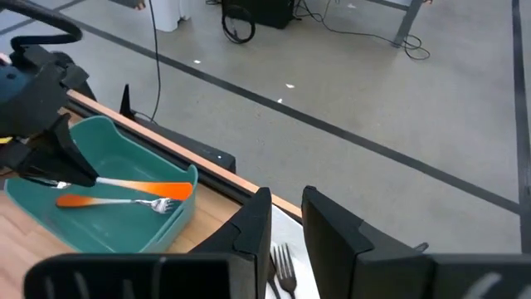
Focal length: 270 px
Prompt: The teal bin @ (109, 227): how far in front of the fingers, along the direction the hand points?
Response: That'd be 8.1 in.

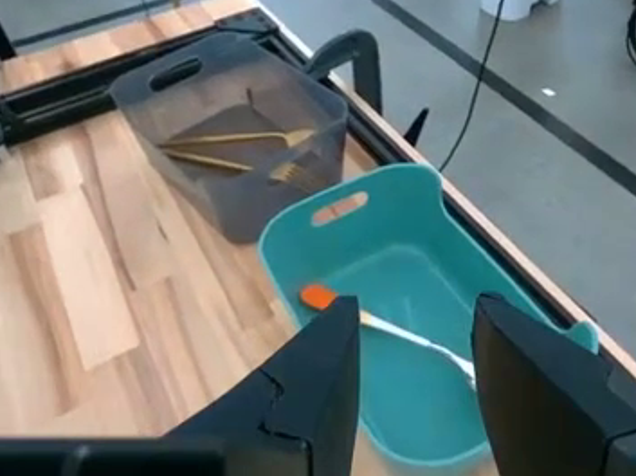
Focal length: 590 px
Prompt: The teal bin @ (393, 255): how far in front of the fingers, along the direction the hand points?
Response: That'd be 13.1 in.

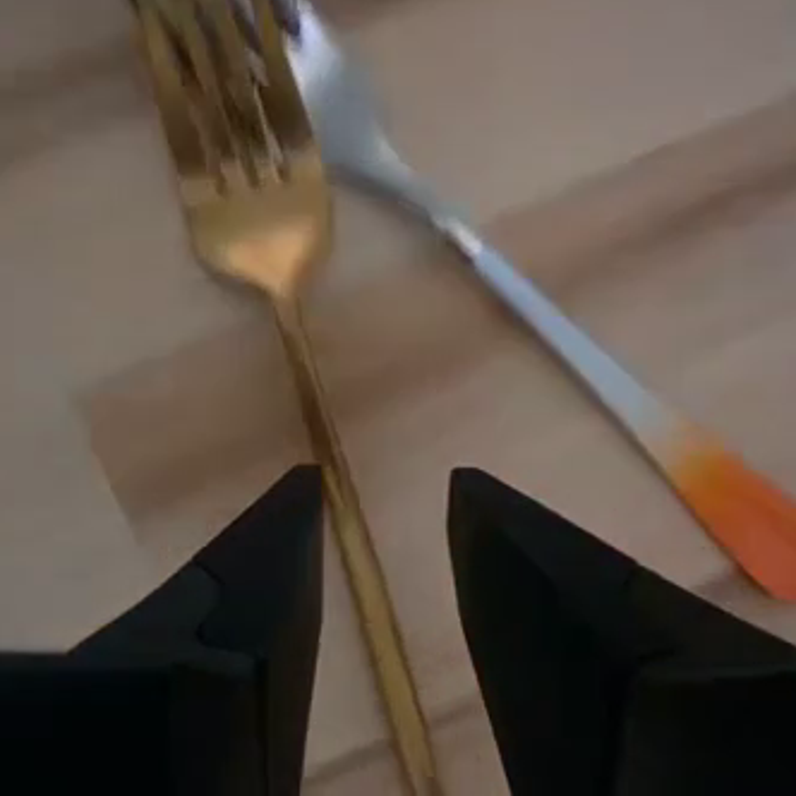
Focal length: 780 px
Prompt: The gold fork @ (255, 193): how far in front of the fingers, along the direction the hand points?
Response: That'd be 2.3 in.

